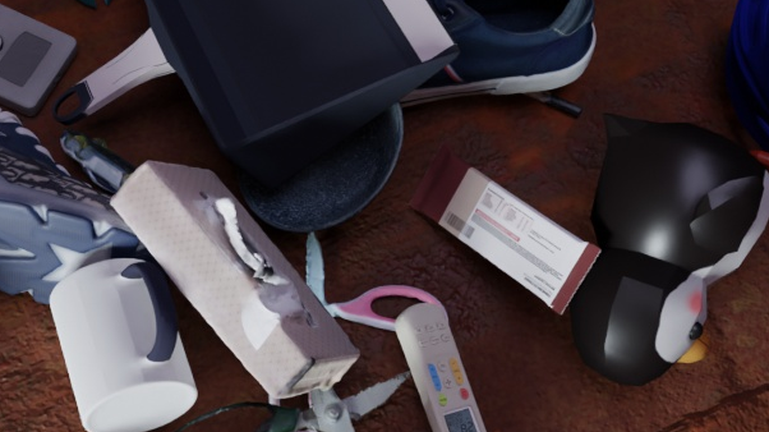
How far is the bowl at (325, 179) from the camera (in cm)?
88.3
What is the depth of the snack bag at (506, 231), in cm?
86.9
